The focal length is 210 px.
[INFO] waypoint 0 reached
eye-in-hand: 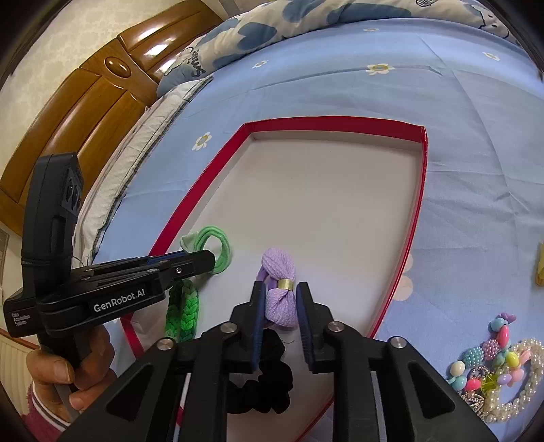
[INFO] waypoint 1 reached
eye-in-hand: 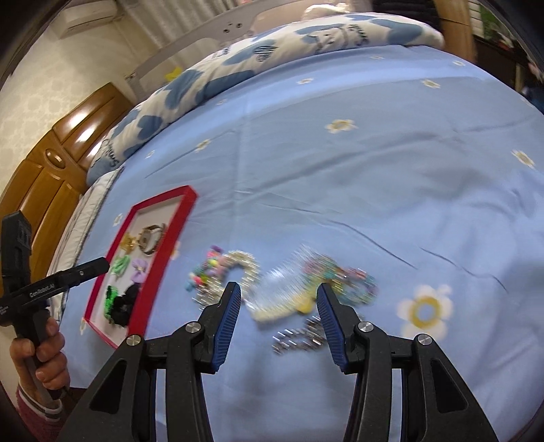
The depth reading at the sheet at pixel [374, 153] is 9.6 in.
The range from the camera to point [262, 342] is 6.6 in.
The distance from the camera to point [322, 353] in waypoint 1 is 5.7 in.
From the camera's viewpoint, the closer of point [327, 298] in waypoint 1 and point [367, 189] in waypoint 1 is point [327, 298] in waypoint 1.
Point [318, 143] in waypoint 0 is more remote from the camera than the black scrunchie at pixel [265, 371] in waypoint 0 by 3.8 in.
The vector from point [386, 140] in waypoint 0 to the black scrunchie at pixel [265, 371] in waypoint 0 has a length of 7.8 in.
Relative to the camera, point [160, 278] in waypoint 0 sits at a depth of 4.3 in.
